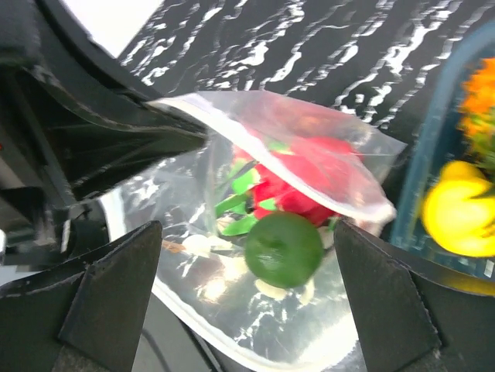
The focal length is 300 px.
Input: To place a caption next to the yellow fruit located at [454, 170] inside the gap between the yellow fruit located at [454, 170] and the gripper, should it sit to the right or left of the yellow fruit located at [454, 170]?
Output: left
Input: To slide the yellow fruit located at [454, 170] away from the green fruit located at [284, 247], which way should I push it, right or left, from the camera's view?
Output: right
